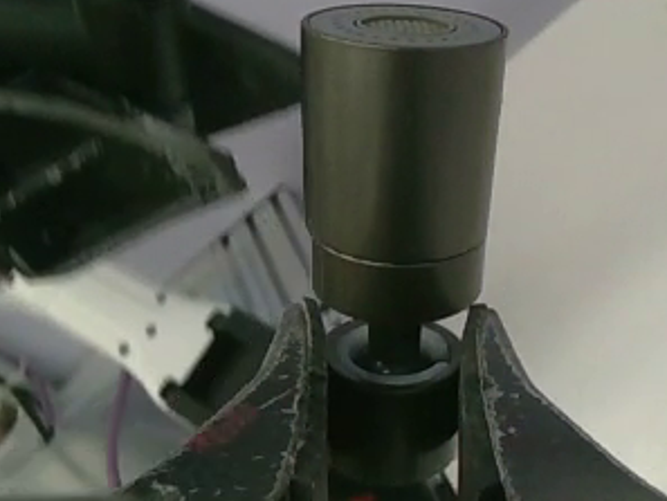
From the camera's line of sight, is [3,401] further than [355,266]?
Yes

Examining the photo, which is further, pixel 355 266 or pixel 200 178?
pixel 200 178

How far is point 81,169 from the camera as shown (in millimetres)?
214

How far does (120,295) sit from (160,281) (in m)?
0.313

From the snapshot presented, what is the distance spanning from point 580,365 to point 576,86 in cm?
23.9

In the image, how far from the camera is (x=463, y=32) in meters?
0.113

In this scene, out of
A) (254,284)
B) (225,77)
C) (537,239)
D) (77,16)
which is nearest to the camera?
(77,16)

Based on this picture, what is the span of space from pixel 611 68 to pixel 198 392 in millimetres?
385

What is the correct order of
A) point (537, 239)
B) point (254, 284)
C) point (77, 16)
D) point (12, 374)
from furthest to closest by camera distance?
point (12, 374)
point (254, 284)
point (537, 239)
point (77, 16)

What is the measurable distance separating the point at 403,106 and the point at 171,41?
10.1 centimetres

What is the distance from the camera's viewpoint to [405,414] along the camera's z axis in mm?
127

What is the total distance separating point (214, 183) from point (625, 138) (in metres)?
0.470

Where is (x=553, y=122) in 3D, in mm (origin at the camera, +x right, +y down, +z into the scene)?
(166, -97, 650)

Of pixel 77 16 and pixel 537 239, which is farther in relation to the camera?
pixel 537 239

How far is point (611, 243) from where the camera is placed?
558 millimetres

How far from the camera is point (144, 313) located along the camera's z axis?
0.523 m

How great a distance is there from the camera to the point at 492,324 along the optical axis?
0.430 ft

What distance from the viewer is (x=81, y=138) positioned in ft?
0.674

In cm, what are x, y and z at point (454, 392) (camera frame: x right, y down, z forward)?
(1.8, 2.0, 12.8)

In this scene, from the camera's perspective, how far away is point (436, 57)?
0.106 metres

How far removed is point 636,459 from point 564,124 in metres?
0.270

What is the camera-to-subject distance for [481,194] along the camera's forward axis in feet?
0.394

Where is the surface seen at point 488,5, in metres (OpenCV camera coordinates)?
(0.139, -0.220, 0.771)
